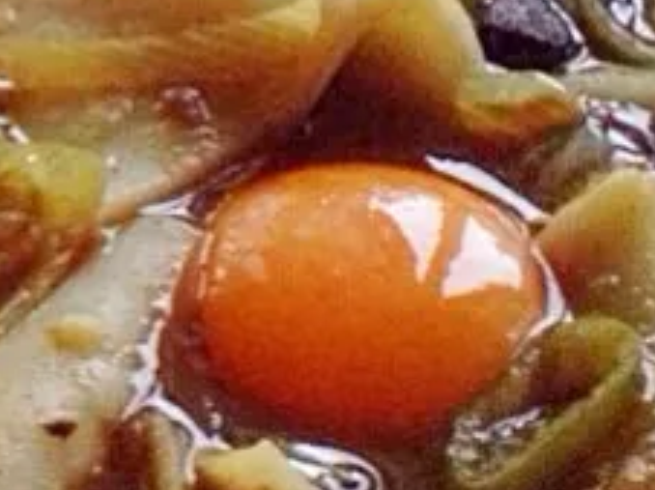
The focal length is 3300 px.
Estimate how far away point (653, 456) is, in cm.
34.2
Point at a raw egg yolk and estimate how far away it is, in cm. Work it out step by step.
Position in the image: (363, 297)
Endpoints: (198, 294), (543, 297)
Size in pixels = √((543 - 198)² + (297 - 294)²) = 345 px
Physical size ≈ 3.8 cm
Depth = focal length · physical size / size in pixels = 3300 · 3.8 / 345 = 36.3 cm
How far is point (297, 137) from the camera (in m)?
0.380
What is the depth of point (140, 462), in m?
0.349
